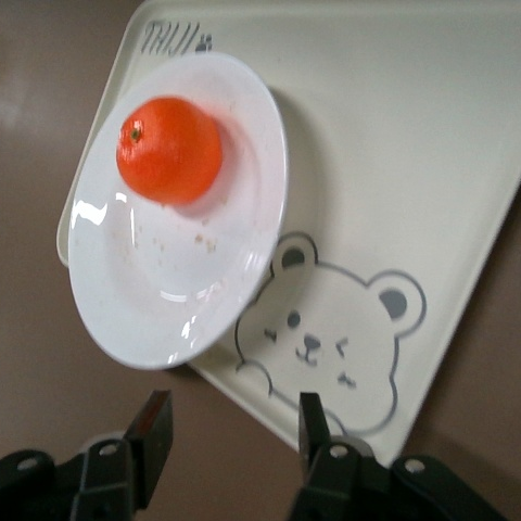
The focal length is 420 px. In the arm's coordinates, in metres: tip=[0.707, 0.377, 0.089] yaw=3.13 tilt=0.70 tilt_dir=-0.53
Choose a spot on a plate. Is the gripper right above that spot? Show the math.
Plate: at (176, 292)
Where the gripper would land: (336, 395)
Gap right in the picture ≈ -0.121 m
Gap up in the picture ≈ 0.068 m
Picture right, in the arm's axes = (cos(yaw), sin(yaw)) = (cos(3.13), sin(3.13)) = (-1.000, 0.012)
Picture up, in the arm's axes = (-sin(yaw), cos(yaw)) = (-0.012, -1.000)
Move = gap right × picture right + gap up × picture up = -0.121 × (-1.000, 0.012) + 0.068 × (-0.012, -1.000) = (0.120, -0.069) m
New position = tip + move = (0.707, 0.377) + (0.120, -0.069) = (0.827, 0.308) m
Distance to move = √(0.120² + (-0.069)²) = 0.138 m
Lined up (within 0.02 m)? 0.138 ≥ 0.02, so no
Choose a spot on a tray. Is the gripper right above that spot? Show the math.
Tray: at (436, 163)
Where the gripper would land: (336, 395)
Gap right in the picture ≈ 0.066 m
Gap up in the picture ≈ 0.120 m
Picture right, in the arm's axes = (cos(yaw), sin(yaw)) = (cos(3.13), sin(3.13)) = (-1.000, 0.012)
Picture up, in the arm's axes = (-sin(yaw), cos(yaw)) = (-0.012, -1.000)
Move = gap right × picture right + gap up × picture up = 0.066 × (-1.000, 0.012) + 0.120 × (-0.012, -1.000) = (-0.067, -0.119) m
New position = tip + move = (0.707, 0.377) + (-0.067, -0.119) = (0.640, 0.258) m
Distance to move = √((-0.067)² + (-0.119)²) = 0.137 m
Lined up (within 0.02 m)? 0.137 ≥ 0.02, so no
